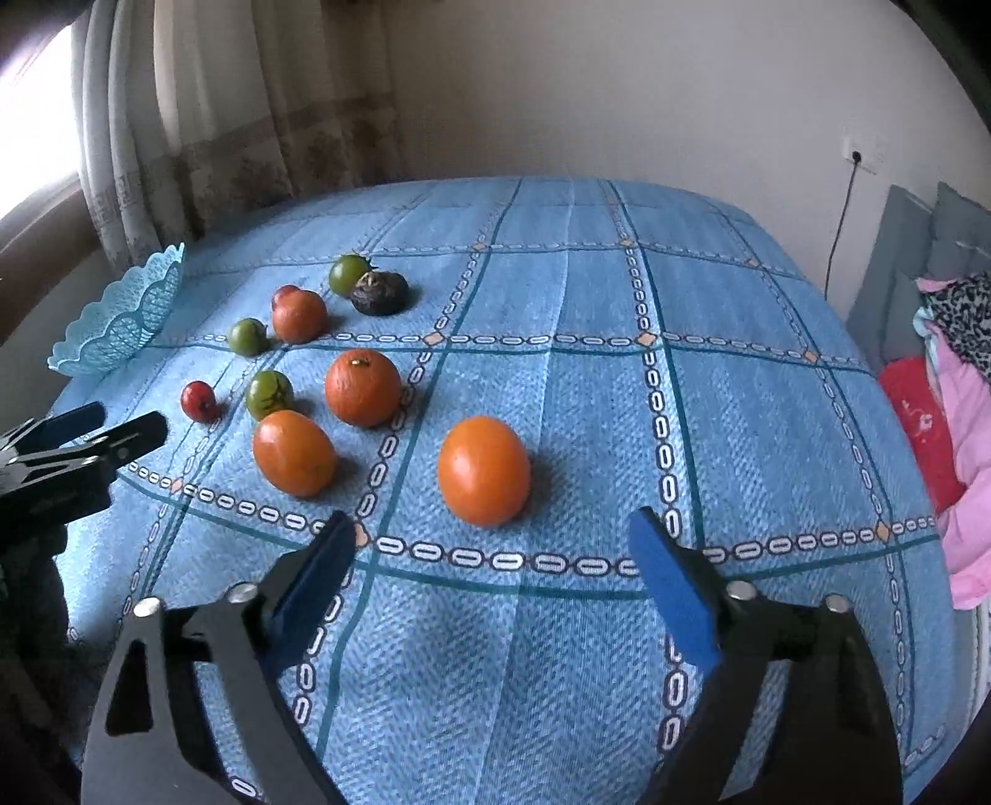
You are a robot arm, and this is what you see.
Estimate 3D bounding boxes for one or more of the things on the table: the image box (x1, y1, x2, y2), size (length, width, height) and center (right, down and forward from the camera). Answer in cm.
1. orange oval fruit: [437, 416, 531, 528]; [3.5, 3.2, 2.8]; [-0.4, 2.9, 14.1] cm
2. orange oval fruit: [252, 410, 338, 498]; [3.3, 2.9, 3.4]; [-8.6, 2.7, 15.1] cm

